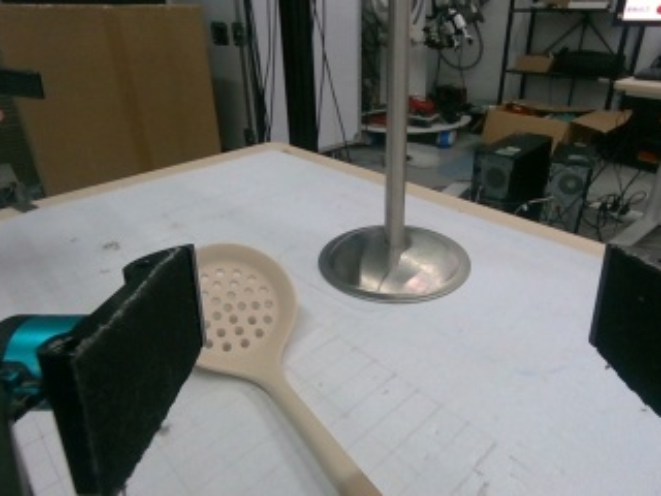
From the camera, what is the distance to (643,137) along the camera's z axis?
7.430 feet

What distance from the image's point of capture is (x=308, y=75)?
1548mm

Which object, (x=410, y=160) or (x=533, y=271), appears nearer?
(x=533, y=271)

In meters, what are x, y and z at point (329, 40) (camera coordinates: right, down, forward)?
(-0.004, -1.182, 2.548)

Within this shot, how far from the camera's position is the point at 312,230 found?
20.13 inches

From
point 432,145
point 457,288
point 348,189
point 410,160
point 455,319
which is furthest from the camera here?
point 432,145

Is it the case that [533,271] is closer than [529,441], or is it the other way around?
[529,441]

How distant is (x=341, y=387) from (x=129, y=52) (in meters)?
1.99

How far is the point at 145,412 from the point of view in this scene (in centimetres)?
7.4

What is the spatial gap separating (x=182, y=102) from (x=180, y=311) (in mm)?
2177

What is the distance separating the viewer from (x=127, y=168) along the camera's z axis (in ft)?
6.69

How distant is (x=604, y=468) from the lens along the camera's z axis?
234 millimetres

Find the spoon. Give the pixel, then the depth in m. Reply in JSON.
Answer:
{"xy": [244, 304], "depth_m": 0.350}

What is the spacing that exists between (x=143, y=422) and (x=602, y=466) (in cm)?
25.7

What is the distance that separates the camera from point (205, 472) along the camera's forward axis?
0.823 ft

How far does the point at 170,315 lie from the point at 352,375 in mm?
242

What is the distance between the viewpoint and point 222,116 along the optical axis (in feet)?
8.07

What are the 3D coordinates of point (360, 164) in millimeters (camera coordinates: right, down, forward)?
(184, -507, 2718)
